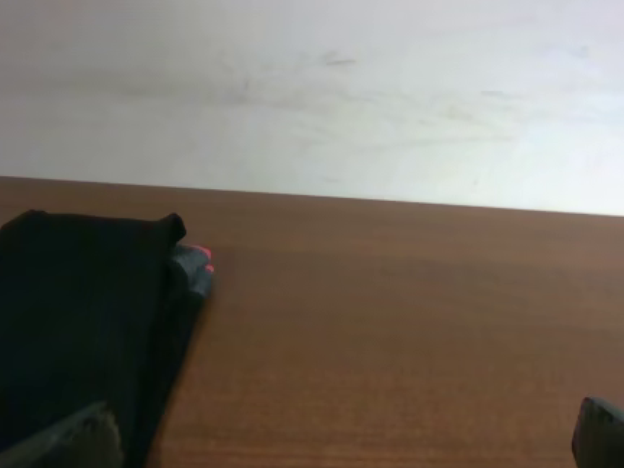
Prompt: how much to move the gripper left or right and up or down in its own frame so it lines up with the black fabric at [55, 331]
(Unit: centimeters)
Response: left 19.9cm, then down 10.9cm

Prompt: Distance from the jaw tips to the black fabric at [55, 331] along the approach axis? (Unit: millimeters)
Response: 189mm

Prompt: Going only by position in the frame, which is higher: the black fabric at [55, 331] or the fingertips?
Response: the black fabric at [55, 331]

